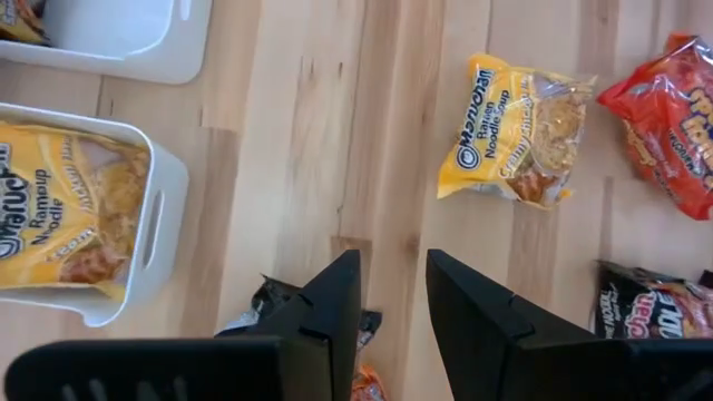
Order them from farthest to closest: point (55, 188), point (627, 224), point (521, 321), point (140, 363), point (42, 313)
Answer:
1. point (627, 224)
2. point (42, 313)
3. point (55, 188)
4. point (521, 321)
5. point (140, 363)

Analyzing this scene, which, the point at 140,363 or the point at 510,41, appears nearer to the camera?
the point at 140,363

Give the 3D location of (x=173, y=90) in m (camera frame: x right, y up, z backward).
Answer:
(-0.171, 0.104, -0.329)

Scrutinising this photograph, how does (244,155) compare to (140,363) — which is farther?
(244,155)

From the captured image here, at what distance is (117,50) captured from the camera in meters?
0.323

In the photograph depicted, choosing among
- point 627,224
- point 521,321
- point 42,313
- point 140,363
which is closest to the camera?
point 140,363

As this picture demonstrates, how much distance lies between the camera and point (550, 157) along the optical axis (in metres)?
0.301

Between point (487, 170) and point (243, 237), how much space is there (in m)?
0.221

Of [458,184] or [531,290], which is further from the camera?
[531,290]

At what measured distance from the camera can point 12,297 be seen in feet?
0.818

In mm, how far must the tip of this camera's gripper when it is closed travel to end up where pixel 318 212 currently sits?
229

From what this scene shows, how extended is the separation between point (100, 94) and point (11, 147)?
102mm

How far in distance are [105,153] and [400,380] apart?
31.0 centimetres

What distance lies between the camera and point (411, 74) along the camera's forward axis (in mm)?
346

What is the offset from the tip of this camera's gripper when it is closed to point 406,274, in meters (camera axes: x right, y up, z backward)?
(0.033, -0.046, -0.226)

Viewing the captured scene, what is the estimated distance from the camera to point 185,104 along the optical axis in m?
0.329

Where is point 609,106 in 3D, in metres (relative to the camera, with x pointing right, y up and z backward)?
(0.225, 0.088, -0.321)

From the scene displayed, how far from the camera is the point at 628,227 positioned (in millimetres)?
355

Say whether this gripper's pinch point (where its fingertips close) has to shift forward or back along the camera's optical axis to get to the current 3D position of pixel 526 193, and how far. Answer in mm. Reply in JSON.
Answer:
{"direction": "forward", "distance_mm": 188}

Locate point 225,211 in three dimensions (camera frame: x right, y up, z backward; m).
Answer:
(-0.122, -0.006, -0.327)

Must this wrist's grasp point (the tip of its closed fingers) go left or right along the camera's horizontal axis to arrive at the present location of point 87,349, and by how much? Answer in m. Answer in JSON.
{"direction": "left", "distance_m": 0.037}

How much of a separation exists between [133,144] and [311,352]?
291 mm

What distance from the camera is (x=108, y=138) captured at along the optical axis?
271 mm

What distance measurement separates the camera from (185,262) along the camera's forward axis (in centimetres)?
32.2

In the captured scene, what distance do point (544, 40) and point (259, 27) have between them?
280 mm

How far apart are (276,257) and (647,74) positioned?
374 millimetres

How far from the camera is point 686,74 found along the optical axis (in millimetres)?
316
